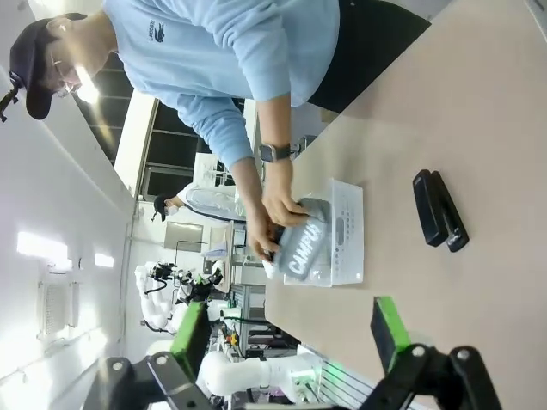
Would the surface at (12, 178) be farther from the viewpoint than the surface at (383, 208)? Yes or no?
Yes.
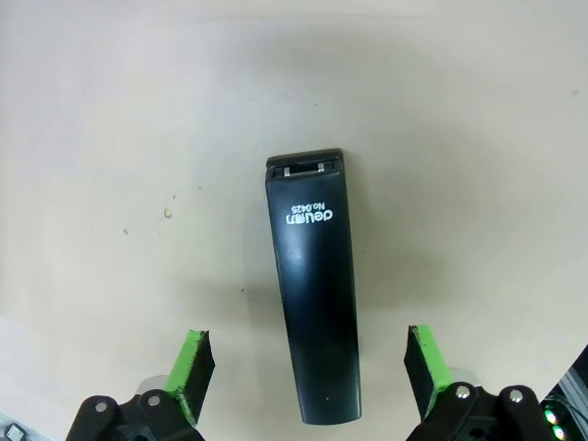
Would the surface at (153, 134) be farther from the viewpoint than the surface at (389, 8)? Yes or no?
Yes.
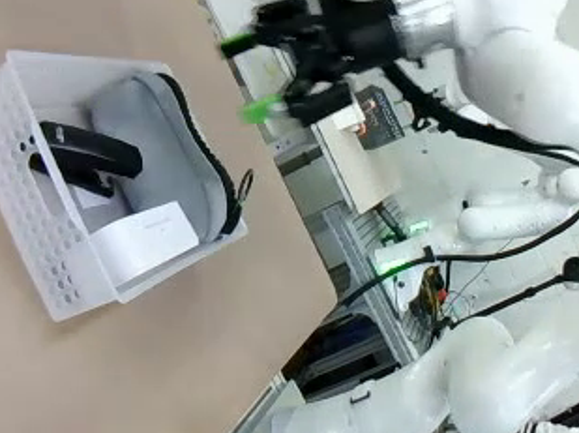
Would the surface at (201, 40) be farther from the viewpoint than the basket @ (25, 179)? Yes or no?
Yes.
